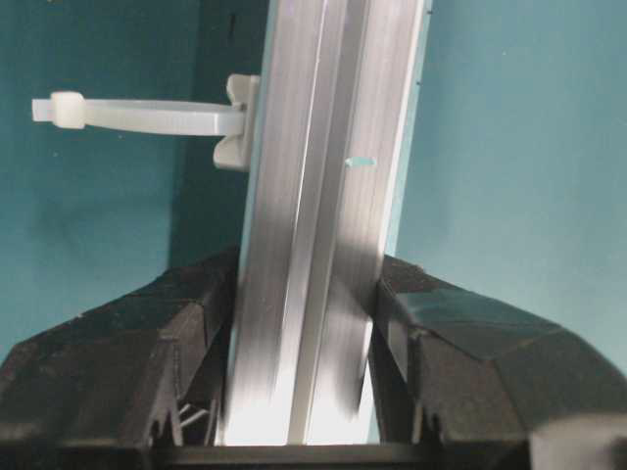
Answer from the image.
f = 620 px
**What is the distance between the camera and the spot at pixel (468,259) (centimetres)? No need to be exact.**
18 cm

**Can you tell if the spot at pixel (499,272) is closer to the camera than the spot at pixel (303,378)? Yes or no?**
no

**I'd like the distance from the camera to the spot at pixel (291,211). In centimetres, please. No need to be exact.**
12 cm

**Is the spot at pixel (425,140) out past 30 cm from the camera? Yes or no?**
no

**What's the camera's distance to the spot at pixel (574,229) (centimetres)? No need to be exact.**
18 cm

